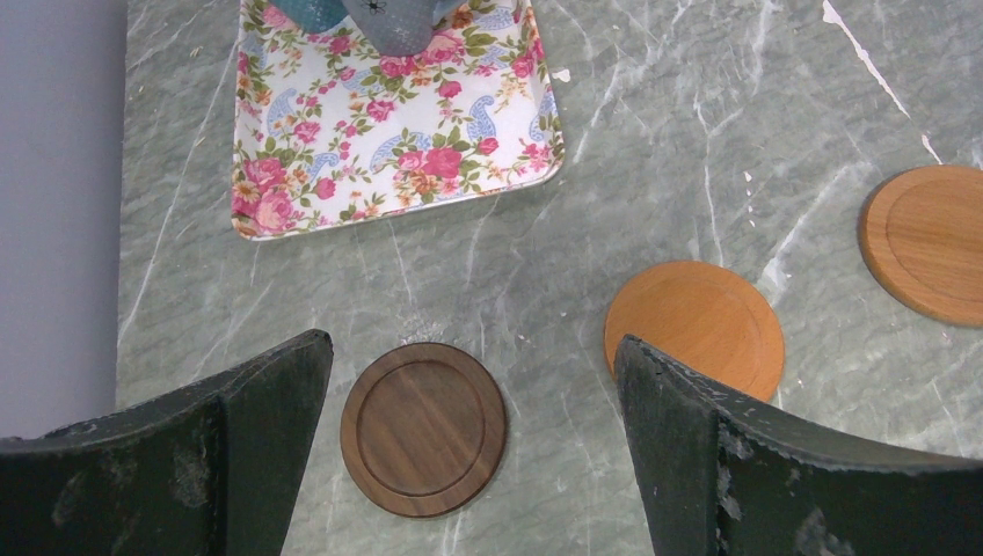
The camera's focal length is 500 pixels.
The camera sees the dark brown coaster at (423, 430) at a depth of 26.5 centimeters.
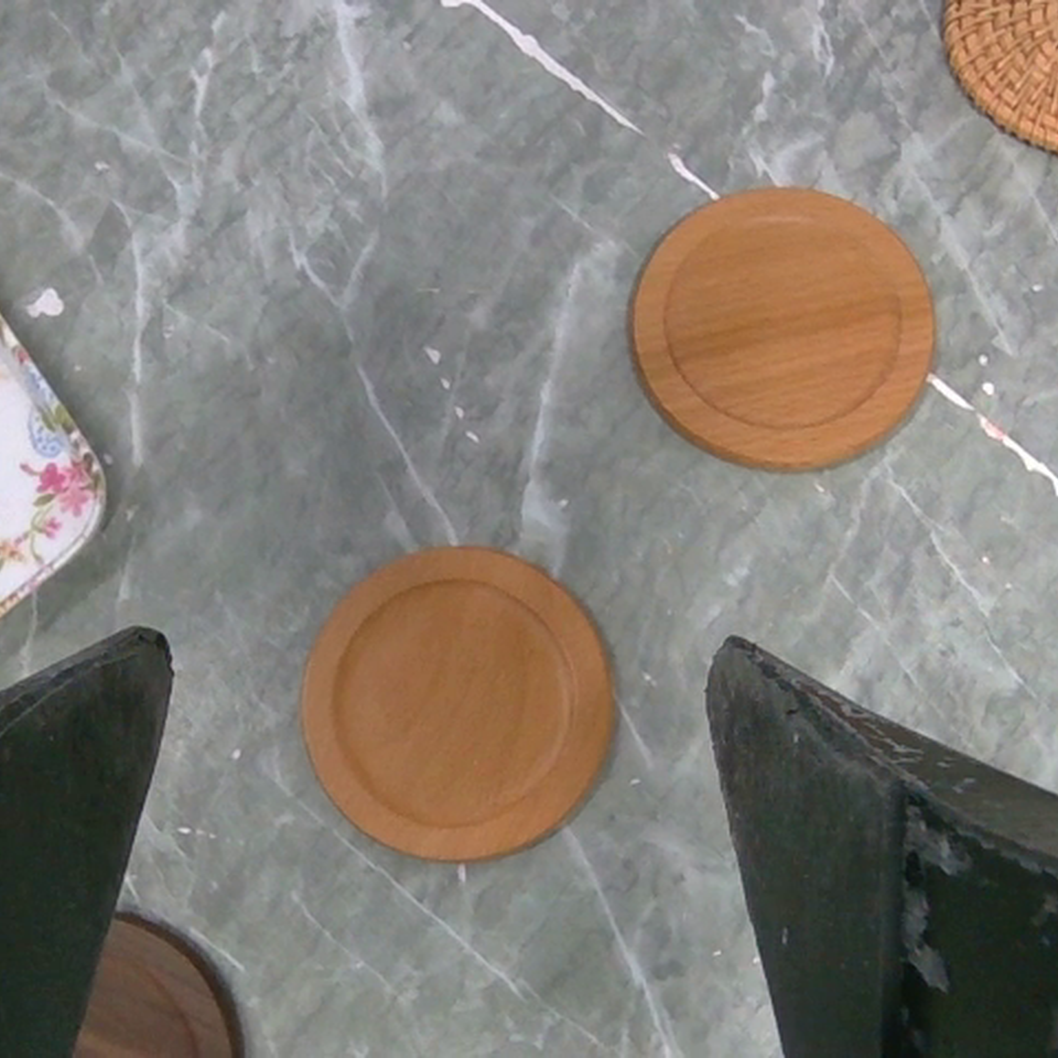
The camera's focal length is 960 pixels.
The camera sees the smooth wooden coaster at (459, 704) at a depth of 27.5 centimeters.
